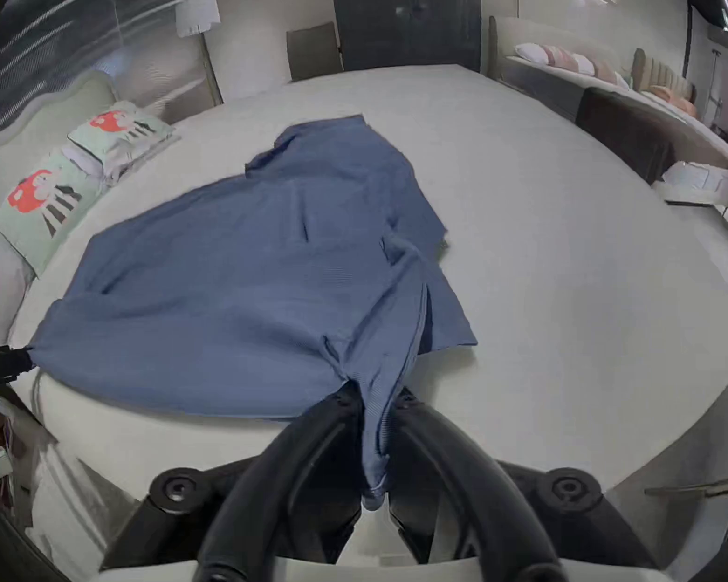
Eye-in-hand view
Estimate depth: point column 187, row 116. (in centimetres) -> 163.1
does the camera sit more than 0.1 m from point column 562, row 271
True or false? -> True.
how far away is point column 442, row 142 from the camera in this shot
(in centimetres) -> 34.8
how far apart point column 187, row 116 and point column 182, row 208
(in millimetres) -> 2261
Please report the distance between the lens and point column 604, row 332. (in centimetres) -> 15.0
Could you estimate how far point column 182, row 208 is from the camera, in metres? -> 0.338
